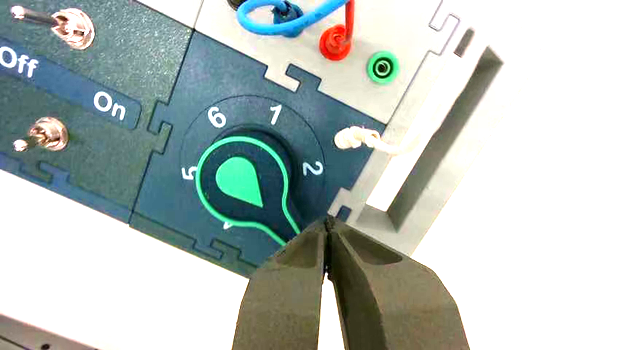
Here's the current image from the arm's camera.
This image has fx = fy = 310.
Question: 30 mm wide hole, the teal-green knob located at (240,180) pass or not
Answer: No.

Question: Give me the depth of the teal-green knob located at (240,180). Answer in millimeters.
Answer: Roughly 135 mm.

